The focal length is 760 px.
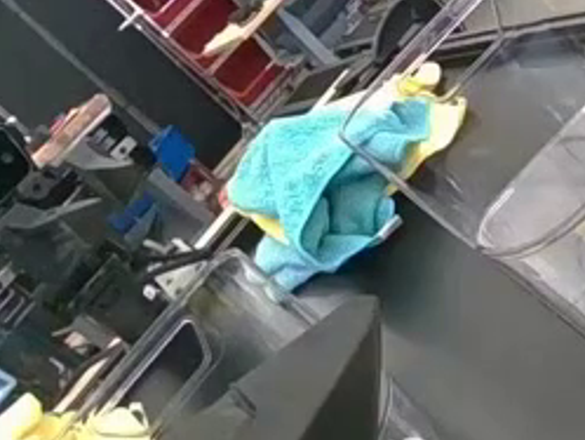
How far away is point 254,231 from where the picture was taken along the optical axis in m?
0.794

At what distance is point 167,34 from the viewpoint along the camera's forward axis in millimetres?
3932

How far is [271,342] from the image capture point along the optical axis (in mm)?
587

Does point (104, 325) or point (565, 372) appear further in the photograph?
point (104, 325)

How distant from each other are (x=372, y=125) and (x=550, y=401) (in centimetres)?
29.8

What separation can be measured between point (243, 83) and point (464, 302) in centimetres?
343.2

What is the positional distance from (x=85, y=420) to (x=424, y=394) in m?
0.365

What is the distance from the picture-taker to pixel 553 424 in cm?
31.4

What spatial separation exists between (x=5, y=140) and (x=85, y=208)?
0.101 metres

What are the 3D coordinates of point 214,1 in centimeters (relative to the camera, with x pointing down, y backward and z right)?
(-112.0, -399.4, -37.7)

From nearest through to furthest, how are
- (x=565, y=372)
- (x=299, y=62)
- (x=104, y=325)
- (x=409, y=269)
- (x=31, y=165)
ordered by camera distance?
(x=565, y=372)
(x=409, y=269)
(x=31, y=165)
(x=104, y=325)
(x=299, y=62)

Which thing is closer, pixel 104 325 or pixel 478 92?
pixel 478 92

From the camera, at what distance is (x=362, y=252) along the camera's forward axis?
1.882 ft

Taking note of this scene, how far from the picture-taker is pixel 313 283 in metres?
0.605

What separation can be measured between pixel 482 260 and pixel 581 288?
154mm

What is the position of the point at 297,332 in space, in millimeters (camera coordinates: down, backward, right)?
(81, -563, 6)

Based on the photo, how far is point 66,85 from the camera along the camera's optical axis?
3.983 metres

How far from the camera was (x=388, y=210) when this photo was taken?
553 mm

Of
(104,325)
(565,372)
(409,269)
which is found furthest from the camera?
(104,325)

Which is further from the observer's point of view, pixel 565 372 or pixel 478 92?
pixel 478 92

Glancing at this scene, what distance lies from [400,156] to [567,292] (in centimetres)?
28.3

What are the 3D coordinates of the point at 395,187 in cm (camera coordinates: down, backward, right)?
(-2.4, -56.1, 7.8)

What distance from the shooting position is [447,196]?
1.734 feet
